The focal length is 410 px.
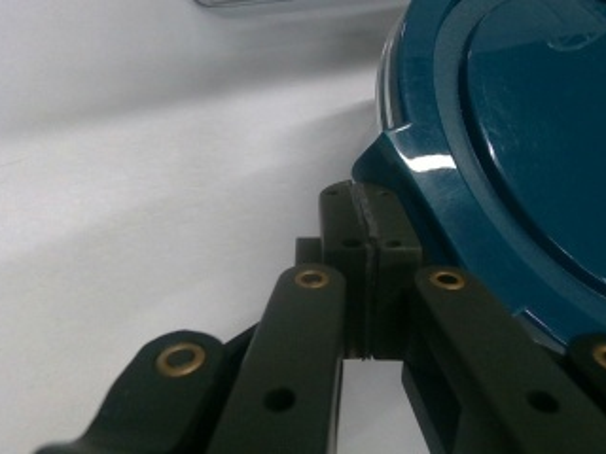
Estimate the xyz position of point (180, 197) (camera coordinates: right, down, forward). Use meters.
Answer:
(-0.041, -0.010, 0.142)

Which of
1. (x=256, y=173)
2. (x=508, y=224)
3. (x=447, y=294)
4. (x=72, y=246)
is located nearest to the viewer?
(x=447, y=294)

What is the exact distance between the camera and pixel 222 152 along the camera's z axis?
6.00 inches

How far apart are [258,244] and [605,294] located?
10.1cm

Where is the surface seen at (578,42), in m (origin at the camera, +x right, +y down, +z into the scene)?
(0.091, -0.061, 0.129)

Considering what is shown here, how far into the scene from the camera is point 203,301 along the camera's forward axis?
0.131 m

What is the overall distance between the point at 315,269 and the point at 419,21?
8.5 centimetres

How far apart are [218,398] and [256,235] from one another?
88mm

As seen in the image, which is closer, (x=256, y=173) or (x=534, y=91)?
(x=534, y=91)

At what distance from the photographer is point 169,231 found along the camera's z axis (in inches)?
5.37

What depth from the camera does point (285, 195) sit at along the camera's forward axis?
15.3 cm

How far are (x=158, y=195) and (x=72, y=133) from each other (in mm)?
35

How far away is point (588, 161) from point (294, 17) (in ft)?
0.455

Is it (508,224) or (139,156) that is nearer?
(508,224)

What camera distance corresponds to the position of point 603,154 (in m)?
0.109

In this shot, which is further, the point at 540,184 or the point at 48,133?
the point at 48,133

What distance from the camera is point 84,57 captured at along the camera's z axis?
15.2cm

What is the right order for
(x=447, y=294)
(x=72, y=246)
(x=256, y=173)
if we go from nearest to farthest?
(x=447, y=294), (x=72, y=246), (x=256, y=173)

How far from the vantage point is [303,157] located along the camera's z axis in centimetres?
16.1

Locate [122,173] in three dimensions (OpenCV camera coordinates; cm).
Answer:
(-6.0, -1.8, 13.9)

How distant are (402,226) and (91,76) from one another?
12.7cm

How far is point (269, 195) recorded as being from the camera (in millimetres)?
151

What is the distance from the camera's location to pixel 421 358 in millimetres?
75
